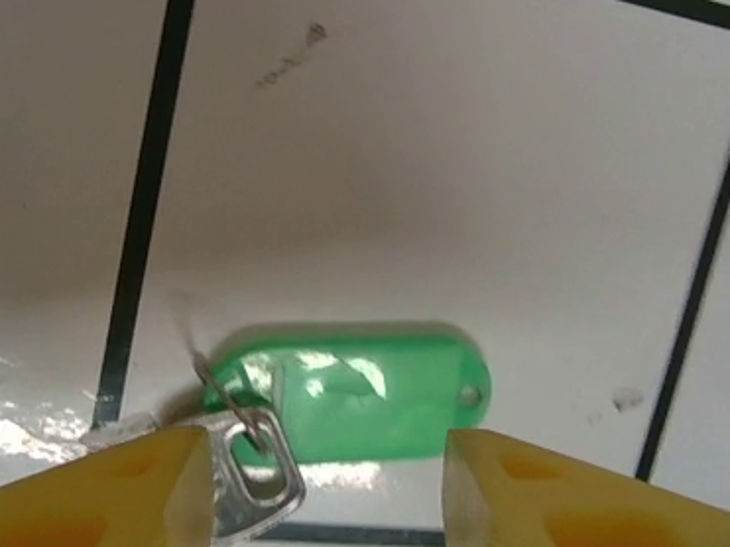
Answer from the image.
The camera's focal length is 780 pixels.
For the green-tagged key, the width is 23 millimetres.
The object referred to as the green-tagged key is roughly 44 millimetres long.
